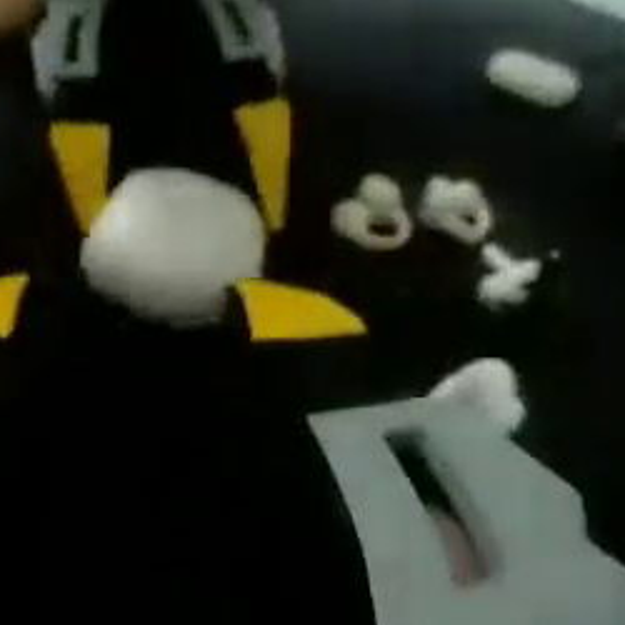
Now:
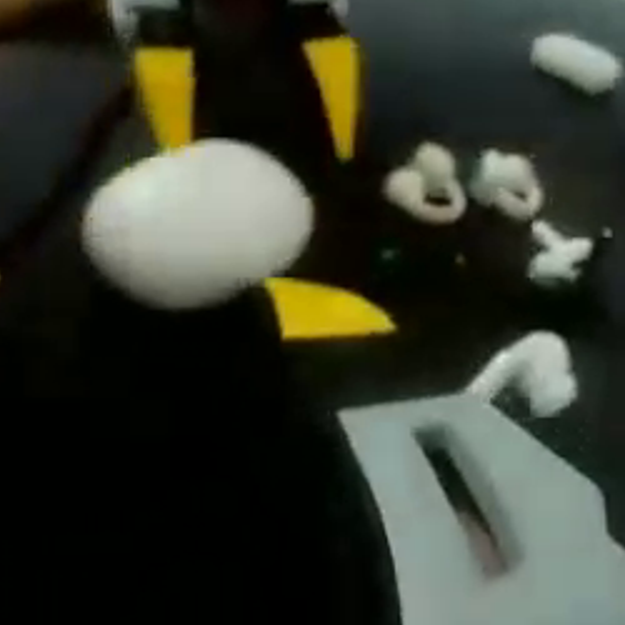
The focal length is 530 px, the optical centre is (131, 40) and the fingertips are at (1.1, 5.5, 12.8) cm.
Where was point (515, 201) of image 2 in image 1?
[464, 225]
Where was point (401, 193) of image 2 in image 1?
[346, 224]
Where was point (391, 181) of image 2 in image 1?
[337, 212]
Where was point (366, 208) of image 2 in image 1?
[311, 241]
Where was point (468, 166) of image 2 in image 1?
[415, 193]
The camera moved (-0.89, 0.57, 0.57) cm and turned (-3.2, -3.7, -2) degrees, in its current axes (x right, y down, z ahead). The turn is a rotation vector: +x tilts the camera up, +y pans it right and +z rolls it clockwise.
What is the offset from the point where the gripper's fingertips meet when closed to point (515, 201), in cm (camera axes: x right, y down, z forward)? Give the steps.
Same point in image 1: (464, 225)
Lens distortion: too large to triangulate
Estimated depth ~ 14.5 cm
Right of the camera ~ 13.6 cm
Down from the camera ~ 5.7 cm
Offset = (right, down, depth) - fingertips = (13.6, 5.7, 14.5) - (1.1, 5.5, 12.8) = (12.5, 0.2, 1.7) cm
Between the fingers? no
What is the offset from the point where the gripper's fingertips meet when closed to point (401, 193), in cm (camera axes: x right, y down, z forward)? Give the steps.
Same point in image 1: (346, 224)
Lens distortion: too large to triangulate
Estimated depth ~ 15.9 cm
Right of the camera ~ 9.2 cm
Down from the camera ~ 5.2 cm
Offset = (right, down, depth) - fingertips = (9.2, 5.2, 15.9) - (1.1, 5.5, 12.8) = (8.1, -0.3, 3.1) cm
Between the fingers? no
